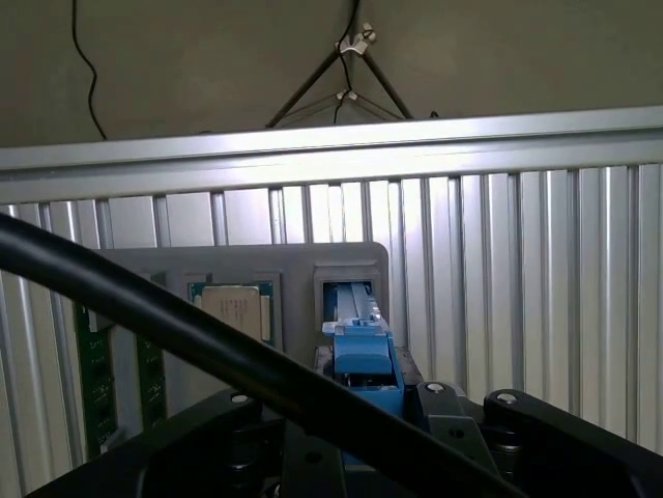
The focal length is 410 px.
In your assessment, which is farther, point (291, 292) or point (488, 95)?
point (488, 95)

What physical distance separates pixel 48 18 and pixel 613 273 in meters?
1.370

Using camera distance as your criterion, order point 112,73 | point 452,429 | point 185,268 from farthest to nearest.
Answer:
point 112,73, point 185,268, point 452,429

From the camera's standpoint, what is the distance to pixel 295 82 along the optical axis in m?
1.053

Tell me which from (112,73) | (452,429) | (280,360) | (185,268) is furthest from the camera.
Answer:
(112,73)

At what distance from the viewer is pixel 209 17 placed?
105.3 cm

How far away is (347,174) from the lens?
27.3cm

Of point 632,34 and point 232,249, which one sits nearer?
point 232,249

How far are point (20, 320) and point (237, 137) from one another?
199 millimetres

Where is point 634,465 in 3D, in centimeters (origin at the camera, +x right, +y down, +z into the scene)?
(5.5, 3.9, 7.4)

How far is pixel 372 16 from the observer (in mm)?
1063

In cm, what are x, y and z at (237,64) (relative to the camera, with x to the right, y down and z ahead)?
(-24.3, -49.1, 105.5)

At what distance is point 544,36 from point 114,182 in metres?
1.190

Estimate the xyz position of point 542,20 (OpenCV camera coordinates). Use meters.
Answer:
(0.560, -0.617, 1.068)

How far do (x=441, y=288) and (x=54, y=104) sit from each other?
1200 mm

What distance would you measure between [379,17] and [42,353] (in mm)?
1093

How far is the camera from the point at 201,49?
105.5 centimetres

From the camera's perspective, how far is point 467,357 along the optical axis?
281 millimetres

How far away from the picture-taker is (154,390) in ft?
0.889

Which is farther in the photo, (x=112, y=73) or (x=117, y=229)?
(x=112, y=73)

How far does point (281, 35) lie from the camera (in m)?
1.051

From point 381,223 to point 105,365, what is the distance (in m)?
0.210

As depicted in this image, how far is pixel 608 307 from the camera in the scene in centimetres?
28.0
